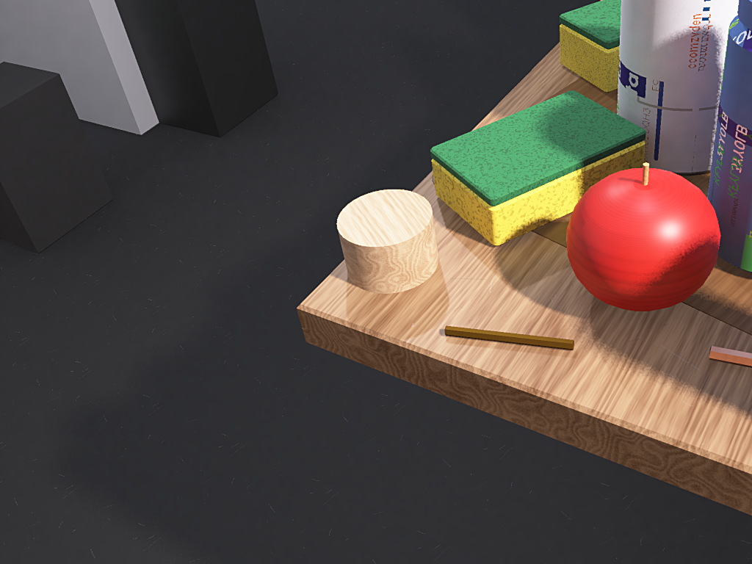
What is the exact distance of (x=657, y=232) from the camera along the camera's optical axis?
0.35m

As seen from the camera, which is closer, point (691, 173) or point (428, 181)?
point (691, 173)

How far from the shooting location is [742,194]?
371 millimetres

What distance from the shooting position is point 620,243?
1.158ft

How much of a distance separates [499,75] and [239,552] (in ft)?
4.34

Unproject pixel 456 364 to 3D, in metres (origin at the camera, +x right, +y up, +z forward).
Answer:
(0.038, -0.039, 0.385)

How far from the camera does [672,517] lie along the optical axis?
1.01 meters

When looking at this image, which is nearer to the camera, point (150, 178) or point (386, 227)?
point (386, 227)

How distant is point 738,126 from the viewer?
0.35 metres

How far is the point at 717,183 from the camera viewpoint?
0.38 m

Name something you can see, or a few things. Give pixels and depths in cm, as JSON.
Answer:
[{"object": "sponge", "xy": [533, 164], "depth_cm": 44.0}]

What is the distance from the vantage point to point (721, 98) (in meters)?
0.37

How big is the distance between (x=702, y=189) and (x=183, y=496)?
2.973 feet

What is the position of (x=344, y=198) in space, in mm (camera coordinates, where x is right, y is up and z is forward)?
(-65, 169, 1666)

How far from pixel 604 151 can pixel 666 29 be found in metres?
0.07

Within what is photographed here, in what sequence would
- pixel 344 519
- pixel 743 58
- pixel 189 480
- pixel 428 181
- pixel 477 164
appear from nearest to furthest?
pixel 743 58 → pixel 477 164 → pixel 428 181 → pixel 344 519 → pixel 189 480

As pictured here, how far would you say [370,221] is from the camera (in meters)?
0.43

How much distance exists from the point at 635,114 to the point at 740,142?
0.10 m
